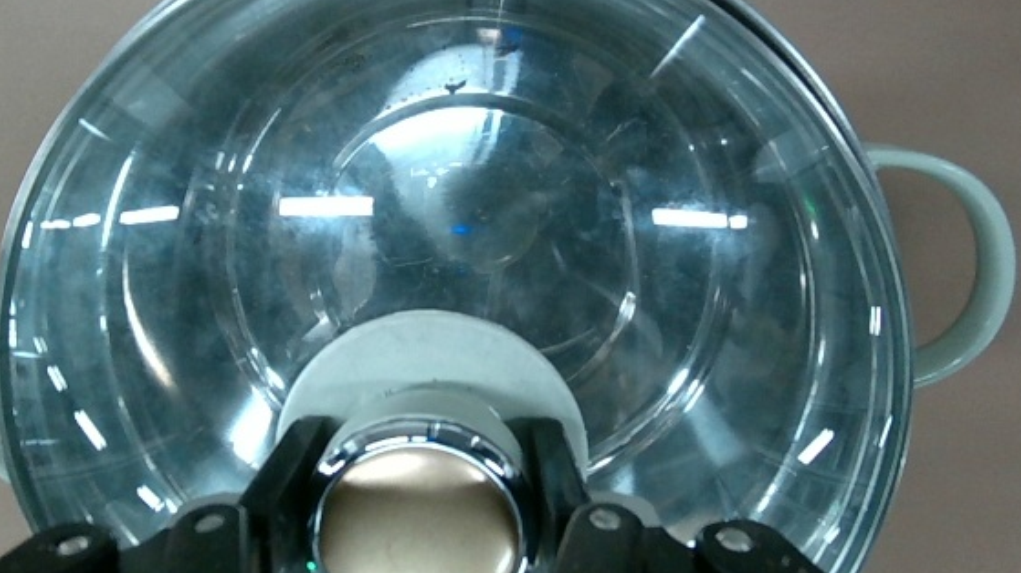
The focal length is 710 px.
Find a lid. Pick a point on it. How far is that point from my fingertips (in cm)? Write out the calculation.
Where the fingertips would meet: pixel (425, 457), depth: about 16.4 cm
Lid: pixel (470, 101), depth: about 18.2 cm
Forward = object depth - fingertip depth = 18.2 - 16.4 = 1.8 cm
Right of the fingertips: about 1.0 cm
Down from the fingertips: about -8.5 cm
Distance = sqrt(forward^2 + right^2 + down^2) = sqrt(1.8^2 + 1.0^2 + (-8.5)^2) = 8.7 cm
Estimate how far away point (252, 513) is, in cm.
12.1
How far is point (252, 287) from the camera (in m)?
0.195
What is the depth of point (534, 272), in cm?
18.9
